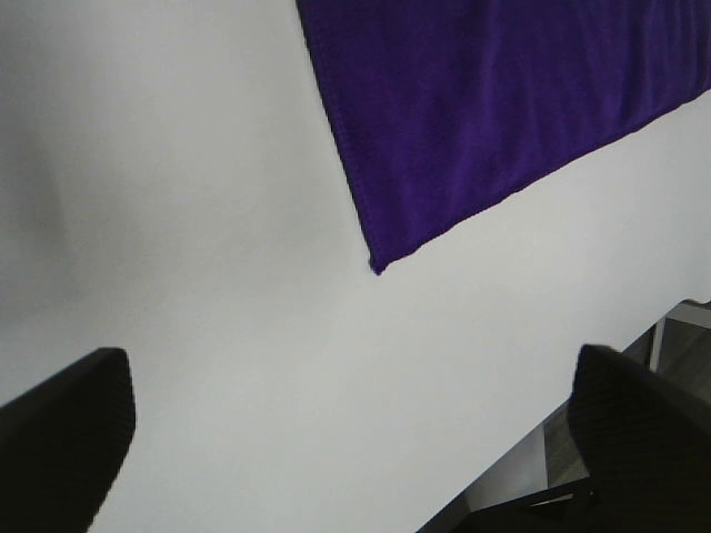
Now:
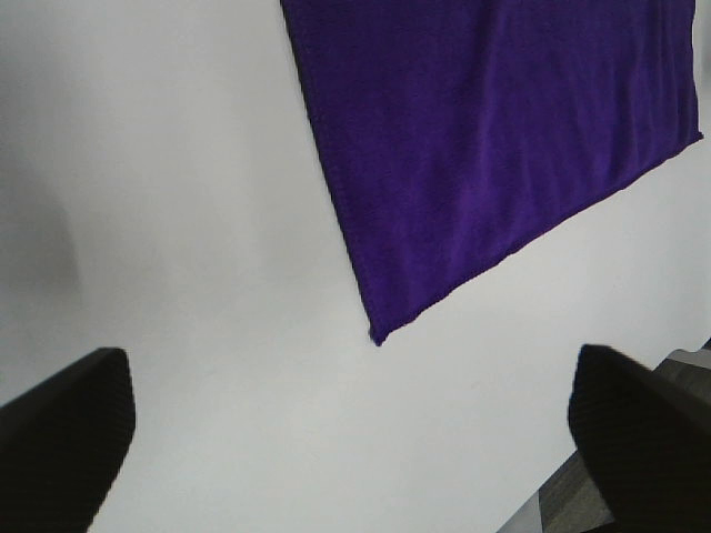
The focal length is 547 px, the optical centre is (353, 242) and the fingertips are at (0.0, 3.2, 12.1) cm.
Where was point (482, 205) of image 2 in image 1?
[485, 141]
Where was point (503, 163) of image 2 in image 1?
[508, 99]
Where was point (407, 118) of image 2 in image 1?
[407, 49]
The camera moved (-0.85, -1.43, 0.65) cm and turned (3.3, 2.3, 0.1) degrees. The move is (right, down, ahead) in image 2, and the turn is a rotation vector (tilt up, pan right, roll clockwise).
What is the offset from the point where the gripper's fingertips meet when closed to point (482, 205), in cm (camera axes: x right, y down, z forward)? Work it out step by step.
Match in image 1: (485, 141)
Lens distortion: small
With the camera's turn undone = (485, 141) rotated by (-3.3, -2.3, -0.1) degrees = (461, 174)
Disparity in y = 174 − 205 = -31 px
Pixels from centre = 174 − 242 = -68 px
Depth = (focal length × move down − pixels from centre × move ahead) / disparity = (547 × (-1.43) − (-68) × 0.65) / (-31) = (-782.21 − (-44.2)) / (-31) = -738.01 / (-31) = 23.8 cm
Right of the camera = (x − centre x) × depth / focal length = (482 − 353) × 23.8 / 547 = 5.6 cm
Down from the camera = (y − centre y) × depth / focal length = (205 − 242) × 23.8 / 547 = -1.6 cm
Offset = (right, down, depth) − fingertips = (5.6, -1.6, 23.8) − (0.0, 3.2, 12.1) = (5.6, -4.8, 11.7) cm
Is that point where the fingertips would close? no
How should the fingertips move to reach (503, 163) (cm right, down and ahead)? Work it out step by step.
Match in image 1: (508, 99)
Lens distortion: small
With the camera's turn undone = (508, 99) rotated by (-3.3, -2.3, -0.1) degrees = (482, 133)
Disparity in y = 133 − 163 = -30 px
Pixels from centre = 133 − 242 = -109 px
Depth = (focal length × move down − pixels from centre × move ahead) / disparity = (547 × (-1.43) − (-109) × 0.65) / (-30) = (-782.21 − (-70.85)) / (-30) = -711.36 / (-30) = 23.7 cm
Right of the camera = (x − centre x) × depth / focal length = (503 − 353) × 23.7 / 547 = 6.5 cm
Down from the camera = (y − centre y) × depth / focal length = (163 − 242) × 23.7 / 547 = -3.4 cm
Offset = (right, down, depth) − fingertips = (6.5, -3.4, 23.7) − (0.0, 3.2, 12.1) = (6.5, -6.6, 11.6) cm
Is that point where the fingertips would close? no
